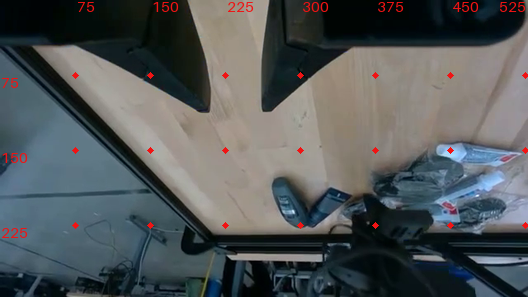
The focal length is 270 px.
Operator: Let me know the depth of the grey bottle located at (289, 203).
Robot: 44.8 cm
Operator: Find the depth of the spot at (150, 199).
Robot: 242.5 cm
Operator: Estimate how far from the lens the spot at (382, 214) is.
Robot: 33.3 cm
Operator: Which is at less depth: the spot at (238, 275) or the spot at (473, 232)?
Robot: the spot at (473, 232)
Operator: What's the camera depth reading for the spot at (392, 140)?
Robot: 35.3 cm
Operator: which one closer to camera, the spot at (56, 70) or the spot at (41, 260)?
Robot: the spot at (56, 70)
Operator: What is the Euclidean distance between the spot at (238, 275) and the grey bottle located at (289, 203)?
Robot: 229.7 cm
